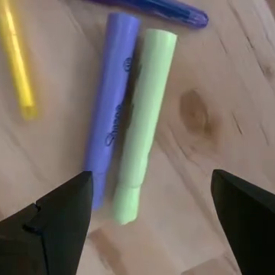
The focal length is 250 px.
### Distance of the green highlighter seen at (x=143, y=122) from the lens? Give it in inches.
Around 5.7 inches.

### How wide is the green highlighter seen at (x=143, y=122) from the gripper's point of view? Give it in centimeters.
Around 1.6 centimeters across.

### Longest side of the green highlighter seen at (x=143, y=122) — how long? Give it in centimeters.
around 12.3 centimeters

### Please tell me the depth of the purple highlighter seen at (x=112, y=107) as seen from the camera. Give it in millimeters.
About 144 millimeters.

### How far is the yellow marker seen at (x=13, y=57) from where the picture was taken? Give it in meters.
Maybe 0.147 meters.

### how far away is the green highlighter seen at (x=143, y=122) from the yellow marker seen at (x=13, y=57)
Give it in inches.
Close to 3.4 inches.

